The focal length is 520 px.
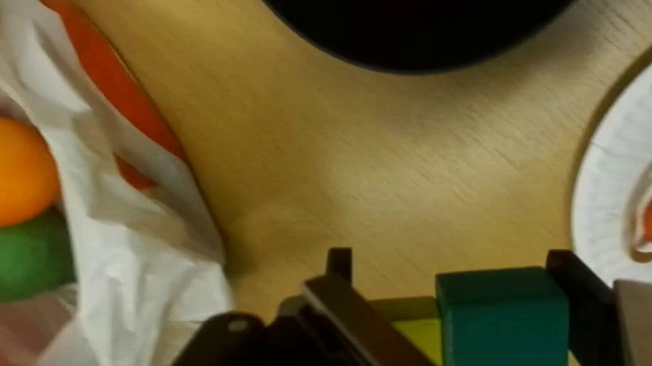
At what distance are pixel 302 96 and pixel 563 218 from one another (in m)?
0.17

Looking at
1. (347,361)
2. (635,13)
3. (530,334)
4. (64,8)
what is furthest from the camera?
(64,8)

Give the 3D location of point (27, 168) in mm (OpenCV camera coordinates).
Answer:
(-193, -9, 353)

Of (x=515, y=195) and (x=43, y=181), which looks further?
(x=43, y=181)

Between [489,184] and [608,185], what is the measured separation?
6.5 cm

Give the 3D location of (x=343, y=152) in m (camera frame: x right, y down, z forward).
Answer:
(0.011, -0.019, 0.332)

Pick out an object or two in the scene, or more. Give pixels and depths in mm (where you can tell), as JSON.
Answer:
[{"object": "black bowl", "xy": [389, 33], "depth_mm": 251}, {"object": "yellow block", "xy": [420, 337]}, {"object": "white bag", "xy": [103, 259], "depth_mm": 256}, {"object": "green block", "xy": [505, 333], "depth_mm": 134}]

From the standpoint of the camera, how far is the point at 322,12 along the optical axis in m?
0.25

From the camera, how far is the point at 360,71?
1.006 feet

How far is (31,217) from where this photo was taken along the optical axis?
0.37m

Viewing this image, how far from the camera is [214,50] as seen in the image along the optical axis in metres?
0.33

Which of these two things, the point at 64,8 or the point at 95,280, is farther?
the point at 64,8

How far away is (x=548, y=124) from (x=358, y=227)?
0.14 metres

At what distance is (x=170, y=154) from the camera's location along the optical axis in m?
0.35

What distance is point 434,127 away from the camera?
0.31m

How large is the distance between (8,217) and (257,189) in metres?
0.16

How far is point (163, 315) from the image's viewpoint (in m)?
0.28

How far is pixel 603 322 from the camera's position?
0.13 metres
